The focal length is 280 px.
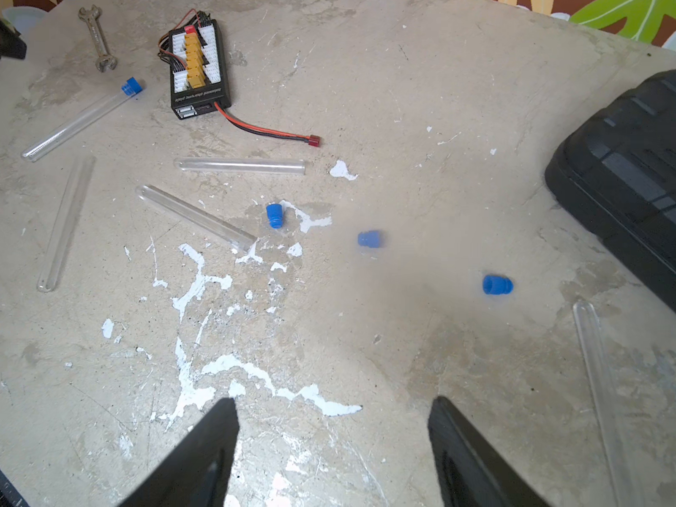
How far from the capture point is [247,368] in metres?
0.248

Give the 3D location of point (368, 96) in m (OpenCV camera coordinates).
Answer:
(0.036, -0.177, 0.345)

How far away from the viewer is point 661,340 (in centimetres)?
23.9

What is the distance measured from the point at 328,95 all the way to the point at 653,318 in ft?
1.233

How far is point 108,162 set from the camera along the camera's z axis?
333 mm

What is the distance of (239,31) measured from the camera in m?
0.398

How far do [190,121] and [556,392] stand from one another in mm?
454

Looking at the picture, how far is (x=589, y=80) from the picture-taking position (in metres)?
0.335

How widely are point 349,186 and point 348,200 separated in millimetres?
17

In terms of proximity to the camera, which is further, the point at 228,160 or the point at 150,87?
the point at 150,87

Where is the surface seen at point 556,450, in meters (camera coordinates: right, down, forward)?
(0.164, 0.138, 0.218)

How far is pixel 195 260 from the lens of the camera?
0.936 feet

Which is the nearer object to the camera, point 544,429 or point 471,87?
point 544,429

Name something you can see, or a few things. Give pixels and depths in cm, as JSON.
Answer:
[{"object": "table", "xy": [410, 110], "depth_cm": 33.4}]

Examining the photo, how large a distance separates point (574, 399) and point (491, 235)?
138 millimetres

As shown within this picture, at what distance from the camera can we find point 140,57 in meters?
0.391

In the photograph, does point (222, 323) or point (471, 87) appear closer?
point (222, 323)

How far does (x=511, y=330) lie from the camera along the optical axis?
247mm
